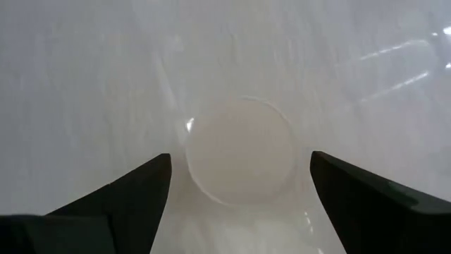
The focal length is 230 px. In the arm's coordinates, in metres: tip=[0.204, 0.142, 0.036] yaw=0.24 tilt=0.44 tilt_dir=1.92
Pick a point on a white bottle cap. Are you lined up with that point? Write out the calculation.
White bottle cap: at (239, 149)
Going straight down, the gripper lands at: (246, 165)
Offset right in the image ~ -0.003 m
Offset up in the image ~ 0.008 m
Image right, in the arm's axes = (cos(yaw), sin(yaw)) = (cos(0.24), sin(0.24)) = (0.971, 0.238)
Image up, in the arm's axes = (-sin(yaw), cos(yaw)) = (-0.238, 0.971)
Move = offset right * image right + offset up * image up = -0.003 * (0.971, 0.238) + 0.008 * (-0.238, 0.971) = (-0.005, 0.007) m
New position = tip + move = (0.204, 0.142) + (-0.005, 0.007) = (0.199, 0.149) m
Length of the move = sqrt((-0.005)**2 + 0.007**2) = 0.009 m
Lined up (within 0.02 m)? 0.009 < 0.02, so yes
